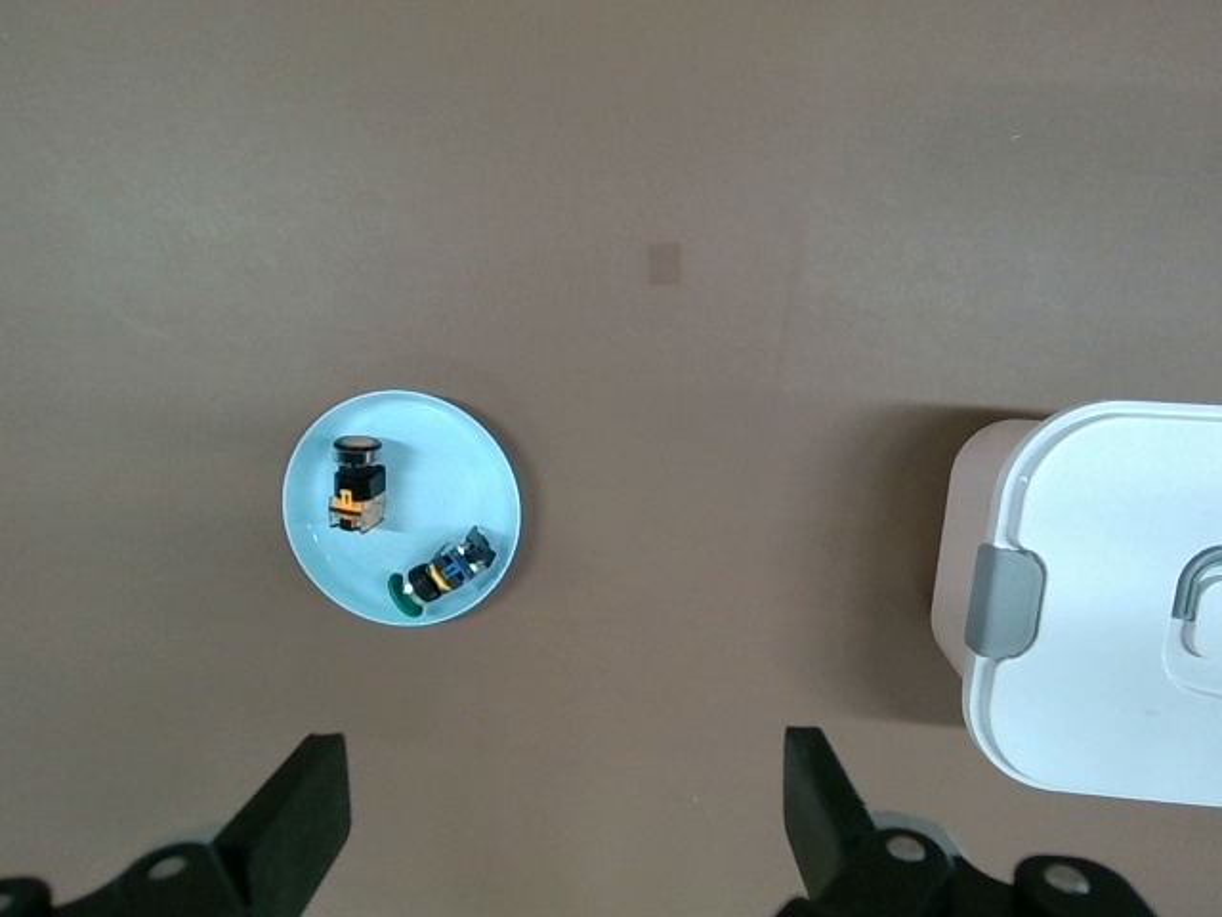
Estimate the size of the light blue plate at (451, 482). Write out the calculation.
Physical size ≈ 18.6 cm
Edge pixels: (283, 509), (520, 509)
Size in the image = 520 - 283 = 237 px
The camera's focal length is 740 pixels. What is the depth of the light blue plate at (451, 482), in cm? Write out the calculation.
Distance from the camera = focal length * physical size / size in the image = 740 * 18.6 / 237 = 58.1 cm
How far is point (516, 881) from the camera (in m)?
0.633
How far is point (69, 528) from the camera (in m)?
0.596
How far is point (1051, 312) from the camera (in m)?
0.539
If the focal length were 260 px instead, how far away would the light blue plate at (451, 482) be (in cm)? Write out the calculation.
Distance from the camera = focal length * physical size / size in the image = 260 * 18.6 / 237 = 20.4 cm
